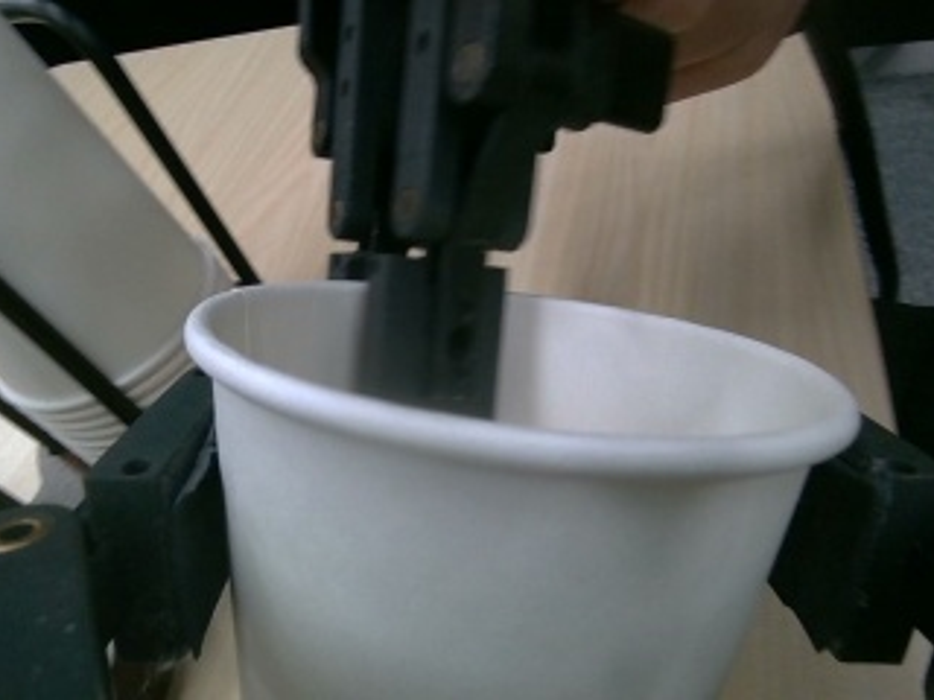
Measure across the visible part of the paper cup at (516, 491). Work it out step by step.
Actual size ≈ 5.8 cm
Edges: (226, 491), (801, 491)
Size in the image = 801 − 226 = 575 px
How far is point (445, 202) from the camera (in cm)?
9.7
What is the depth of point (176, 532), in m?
0.068
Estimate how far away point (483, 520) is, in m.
0.051
